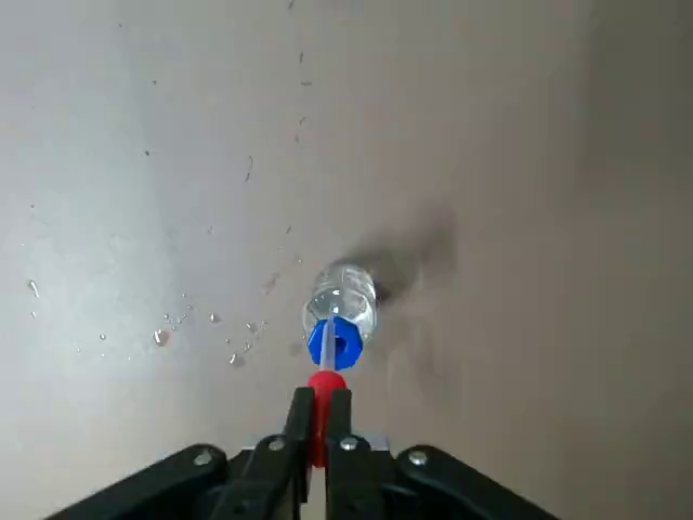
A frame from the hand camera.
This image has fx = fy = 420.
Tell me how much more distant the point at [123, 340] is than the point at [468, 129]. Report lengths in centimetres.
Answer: about 6.2 cm
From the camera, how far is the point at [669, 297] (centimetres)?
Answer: about 37.0 cm
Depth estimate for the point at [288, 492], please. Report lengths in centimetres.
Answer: about 10.4 cm
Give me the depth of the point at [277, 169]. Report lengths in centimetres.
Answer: about 34.5 cm
